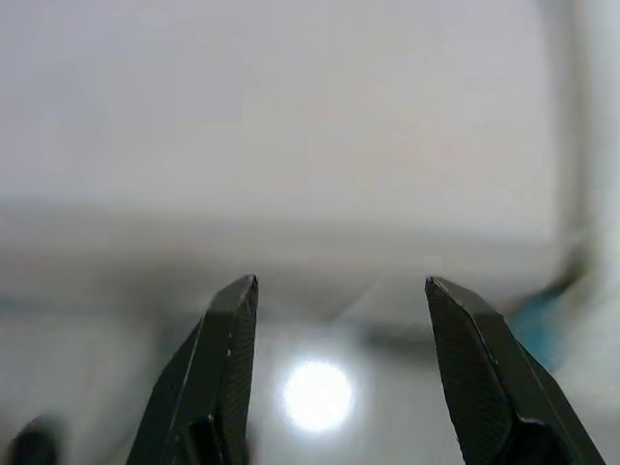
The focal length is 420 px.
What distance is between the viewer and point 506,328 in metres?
0.081

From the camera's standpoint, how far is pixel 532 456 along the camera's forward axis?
6.9 centimetres

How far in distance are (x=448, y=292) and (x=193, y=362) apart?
58mm

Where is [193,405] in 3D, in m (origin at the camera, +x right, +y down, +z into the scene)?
(-0.019, 0.028, 0.068)

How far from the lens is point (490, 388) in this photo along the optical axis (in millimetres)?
73

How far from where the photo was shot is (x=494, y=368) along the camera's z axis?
0.074 meters

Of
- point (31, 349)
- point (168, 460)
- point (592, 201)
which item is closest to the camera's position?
point (168, 460)

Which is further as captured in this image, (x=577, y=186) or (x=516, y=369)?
(x=577, y=186)

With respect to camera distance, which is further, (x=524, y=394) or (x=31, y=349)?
(x=31, y=349)

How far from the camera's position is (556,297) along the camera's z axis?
0.315 metres

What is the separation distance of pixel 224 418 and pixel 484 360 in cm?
4.7

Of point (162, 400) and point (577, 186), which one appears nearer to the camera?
point (162, 400)

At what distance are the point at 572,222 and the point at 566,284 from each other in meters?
0.050

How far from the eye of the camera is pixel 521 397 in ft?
0.224

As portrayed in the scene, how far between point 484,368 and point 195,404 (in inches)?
2.02

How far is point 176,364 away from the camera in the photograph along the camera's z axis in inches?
3.01

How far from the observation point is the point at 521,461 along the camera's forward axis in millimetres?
71

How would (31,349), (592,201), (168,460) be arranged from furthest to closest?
1. (31,349)
2. (592,201)
3. (168,460)

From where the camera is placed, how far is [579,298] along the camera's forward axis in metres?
0.293

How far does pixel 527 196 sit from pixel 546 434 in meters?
0.259

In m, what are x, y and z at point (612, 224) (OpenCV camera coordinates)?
(0.198, -0.005, 0.274)

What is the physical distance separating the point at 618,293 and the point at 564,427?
26.6 centimetres

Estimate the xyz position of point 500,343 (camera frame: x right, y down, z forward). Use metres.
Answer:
(0.035, 0.021, 0.078)
